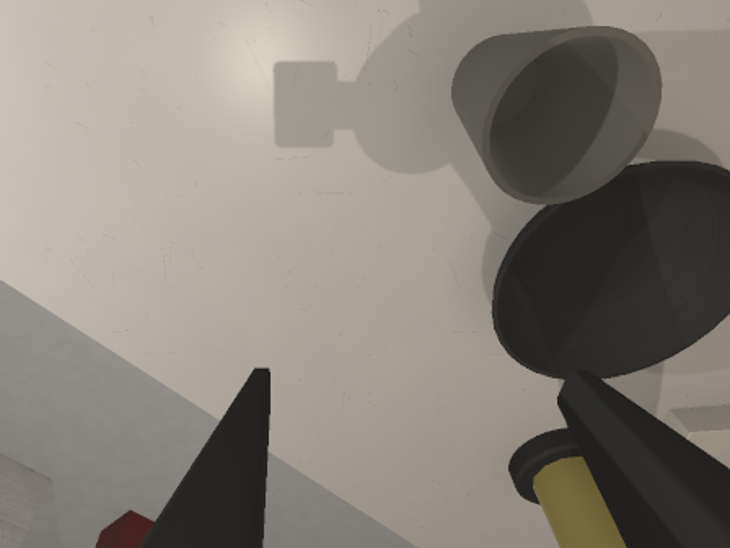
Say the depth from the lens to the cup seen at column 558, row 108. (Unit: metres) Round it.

0.27 m

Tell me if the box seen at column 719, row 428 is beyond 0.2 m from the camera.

yes

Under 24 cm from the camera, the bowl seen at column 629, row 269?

no

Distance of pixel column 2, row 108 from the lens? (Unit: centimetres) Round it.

26 cm

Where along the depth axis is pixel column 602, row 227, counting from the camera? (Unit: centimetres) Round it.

34 cm

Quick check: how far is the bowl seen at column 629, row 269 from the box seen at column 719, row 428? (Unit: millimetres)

176 mm

